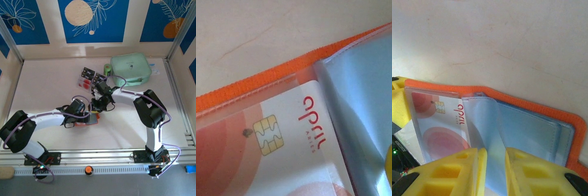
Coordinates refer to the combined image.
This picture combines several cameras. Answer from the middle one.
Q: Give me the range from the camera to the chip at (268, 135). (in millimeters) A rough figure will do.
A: 92 mm.
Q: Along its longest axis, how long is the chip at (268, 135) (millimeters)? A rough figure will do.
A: 13 mm.
